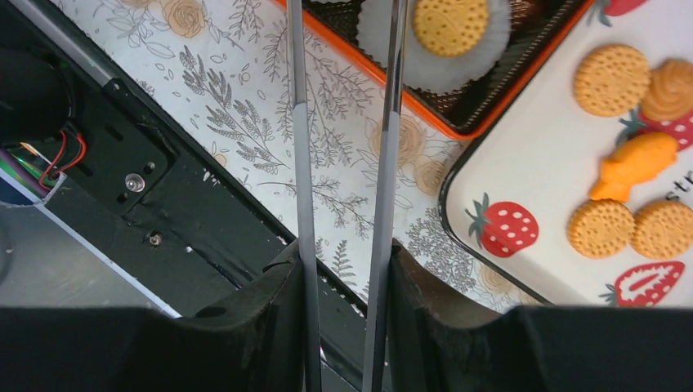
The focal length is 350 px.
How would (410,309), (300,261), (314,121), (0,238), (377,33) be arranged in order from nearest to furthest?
(410,309) → (300,261) → (377,33) → (314,121) → (0,238)

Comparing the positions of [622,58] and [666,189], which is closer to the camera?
[622,58]

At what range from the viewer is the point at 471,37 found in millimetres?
230

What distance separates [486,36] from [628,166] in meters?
0.141

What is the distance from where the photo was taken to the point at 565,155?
0.265 metres

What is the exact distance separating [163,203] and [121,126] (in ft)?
0.214

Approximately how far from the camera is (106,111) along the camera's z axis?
25.6 centimetres

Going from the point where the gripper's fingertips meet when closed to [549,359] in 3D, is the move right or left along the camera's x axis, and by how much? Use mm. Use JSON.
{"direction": "right", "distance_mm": 19}

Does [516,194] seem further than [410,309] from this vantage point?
Yes

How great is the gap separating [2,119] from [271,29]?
16.5cm

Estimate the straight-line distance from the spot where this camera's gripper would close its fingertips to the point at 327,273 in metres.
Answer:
0.163

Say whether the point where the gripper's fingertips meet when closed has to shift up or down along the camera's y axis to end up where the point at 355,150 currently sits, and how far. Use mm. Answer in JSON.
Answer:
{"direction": "up", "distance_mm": 56}

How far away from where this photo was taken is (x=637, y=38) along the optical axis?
9.49 inches

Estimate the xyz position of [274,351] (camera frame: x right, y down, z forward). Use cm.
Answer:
(-1.7, 3.4, 7.9)

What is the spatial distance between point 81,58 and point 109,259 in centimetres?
16.0

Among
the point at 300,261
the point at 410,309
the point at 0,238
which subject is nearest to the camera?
the point at 410,309

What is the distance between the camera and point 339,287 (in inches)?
12.18

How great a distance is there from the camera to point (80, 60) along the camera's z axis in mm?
253

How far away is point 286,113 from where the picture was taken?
26.3 centimetres

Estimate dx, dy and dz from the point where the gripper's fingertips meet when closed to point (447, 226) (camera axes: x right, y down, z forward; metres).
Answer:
(0.074, 0.002, 0.117)

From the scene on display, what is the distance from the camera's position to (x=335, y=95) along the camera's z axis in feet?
0.849

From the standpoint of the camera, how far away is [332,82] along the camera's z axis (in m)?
0.256

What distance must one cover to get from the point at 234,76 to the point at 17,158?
18.6 centimetres

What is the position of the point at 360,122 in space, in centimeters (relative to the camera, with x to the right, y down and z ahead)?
(0.8, -5.8, 26.5)

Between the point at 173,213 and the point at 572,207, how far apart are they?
0.320 metres

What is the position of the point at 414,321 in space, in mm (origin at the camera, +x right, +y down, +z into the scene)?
(15, 27, 79)

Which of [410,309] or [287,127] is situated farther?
[287,127]
